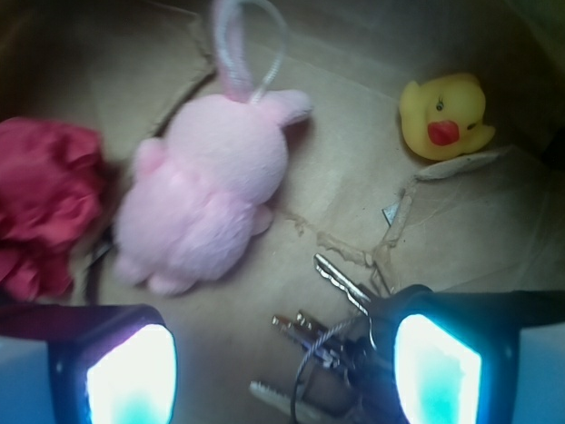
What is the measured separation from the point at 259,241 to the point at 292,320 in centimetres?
3.4

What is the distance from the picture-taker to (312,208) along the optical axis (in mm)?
122

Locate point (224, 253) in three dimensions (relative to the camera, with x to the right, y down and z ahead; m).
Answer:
(-0.018, 0.013, 0.093)

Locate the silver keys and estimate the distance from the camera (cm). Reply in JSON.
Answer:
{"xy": [332, 350], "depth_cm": 10.9}

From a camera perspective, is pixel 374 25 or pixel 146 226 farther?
pixel 374 25

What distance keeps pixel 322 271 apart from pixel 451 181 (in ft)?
0.198

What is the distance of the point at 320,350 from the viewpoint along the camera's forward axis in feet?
0.363

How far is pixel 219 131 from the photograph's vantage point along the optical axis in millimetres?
84

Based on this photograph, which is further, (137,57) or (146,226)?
(137,57)

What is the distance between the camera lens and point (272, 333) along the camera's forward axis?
0.118 metres

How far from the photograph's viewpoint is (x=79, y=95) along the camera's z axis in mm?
125

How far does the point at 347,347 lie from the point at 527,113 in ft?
0.375

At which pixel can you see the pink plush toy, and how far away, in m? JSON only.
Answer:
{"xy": [206, 192], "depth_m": 0.085}

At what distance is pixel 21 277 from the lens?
8.8cm

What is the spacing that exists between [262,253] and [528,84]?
12.0 cm

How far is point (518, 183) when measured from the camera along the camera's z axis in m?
0.114

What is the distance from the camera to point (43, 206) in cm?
7.5

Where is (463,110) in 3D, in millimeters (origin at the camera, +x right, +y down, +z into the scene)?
(59, -33, 96)

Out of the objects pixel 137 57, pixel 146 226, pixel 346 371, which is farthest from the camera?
pixel 137 57
